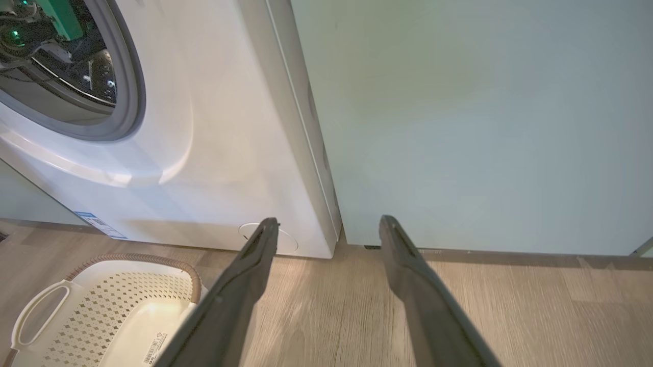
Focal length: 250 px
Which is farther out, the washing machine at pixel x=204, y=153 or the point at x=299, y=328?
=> point at x=299, y=328
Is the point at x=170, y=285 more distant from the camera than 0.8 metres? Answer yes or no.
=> No
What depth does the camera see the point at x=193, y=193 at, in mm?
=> 393
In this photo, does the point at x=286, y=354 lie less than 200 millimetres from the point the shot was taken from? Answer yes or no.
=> No
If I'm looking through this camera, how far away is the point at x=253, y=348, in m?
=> 0.421
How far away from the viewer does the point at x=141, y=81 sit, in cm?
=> 27.7
